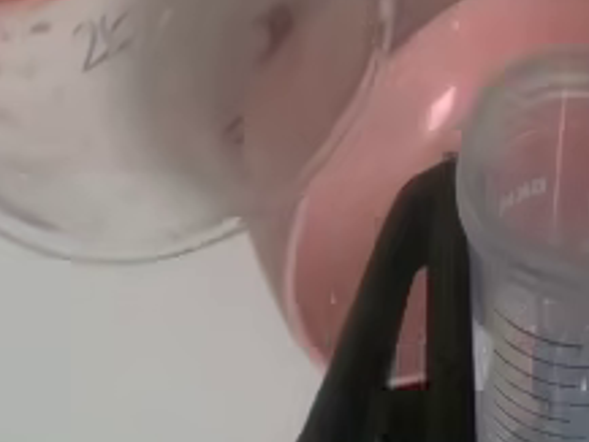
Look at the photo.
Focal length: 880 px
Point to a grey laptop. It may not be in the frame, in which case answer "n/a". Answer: n/a
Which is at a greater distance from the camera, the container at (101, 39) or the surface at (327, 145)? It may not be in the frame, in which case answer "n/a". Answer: the container at (101, 39)
